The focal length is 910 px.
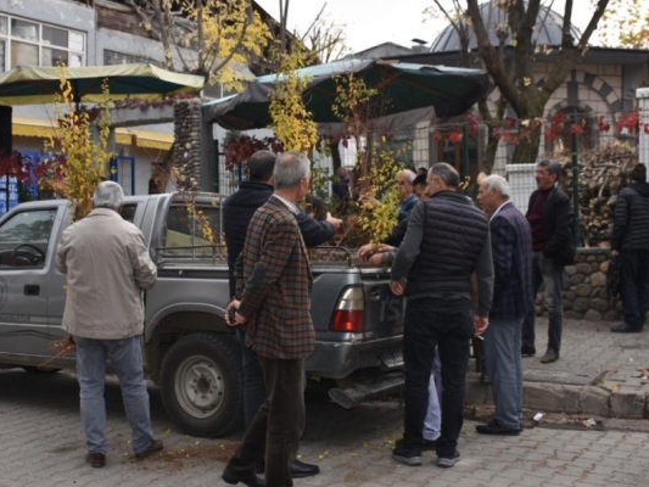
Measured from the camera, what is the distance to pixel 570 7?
632 inches

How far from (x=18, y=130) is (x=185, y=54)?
27.2 ft

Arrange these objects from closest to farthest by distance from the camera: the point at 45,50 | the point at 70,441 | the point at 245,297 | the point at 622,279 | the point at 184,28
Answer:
1. the point at 245,297
2. the point at 70,441
3. the point at 622,279
4. the point at 45,50
5. the point at 184,28

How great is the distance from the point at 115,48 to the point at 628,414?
856 inches

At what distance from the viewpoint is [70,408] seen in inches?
307

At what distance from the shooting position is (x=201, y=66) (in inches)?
895

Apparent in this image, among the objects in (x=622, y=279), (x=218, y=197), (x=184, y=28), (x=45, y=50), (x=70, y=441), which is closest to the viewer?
(x=70, y=441)

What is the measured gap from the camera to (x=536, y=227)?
28.6 feet

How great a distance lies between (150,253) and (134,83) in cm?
796

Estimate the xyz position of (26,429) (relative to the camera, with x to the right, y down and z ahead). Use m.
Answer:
(-2.29, 1.43, 7.05)

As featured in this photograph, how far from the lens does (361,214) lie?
7.54 metres

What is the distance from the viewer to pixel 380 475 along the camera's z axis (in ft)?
18.6

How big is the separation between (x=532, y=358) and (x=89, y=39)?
19618 millimetres

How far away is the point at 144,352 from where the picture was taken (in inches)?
272

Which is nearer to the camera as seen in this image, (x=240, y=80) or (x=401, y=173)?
(x=401, y=173)

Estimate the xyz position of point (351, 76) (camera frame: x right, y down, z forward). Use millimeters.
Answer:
(263, -1642, 8951)

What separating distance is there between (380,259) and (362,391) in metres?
0.92

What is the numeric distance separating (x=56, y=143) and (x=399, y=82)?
4.20 meters

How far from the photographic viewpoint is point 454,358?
5773 millimetres

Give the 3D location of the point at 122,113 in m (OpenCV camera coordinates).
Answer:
(-3.99, -2.56, 18.09)

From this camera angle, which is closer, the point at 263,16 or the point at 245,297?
the point at 245,297

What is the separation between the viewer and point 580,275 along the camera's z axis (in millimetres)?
11312

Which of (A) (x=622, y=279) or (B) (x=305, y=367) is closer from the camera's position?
(B) (x=305, y=367)
